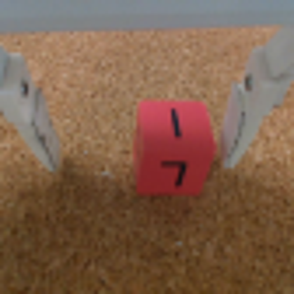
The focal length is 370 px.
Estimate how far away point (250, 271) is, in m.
0.170
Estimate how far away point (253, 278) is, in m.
0.168
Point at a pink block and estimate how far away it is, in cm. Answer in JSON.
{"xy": [176, 148], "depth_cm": 16.8}
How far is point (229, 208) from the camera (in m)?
0.191
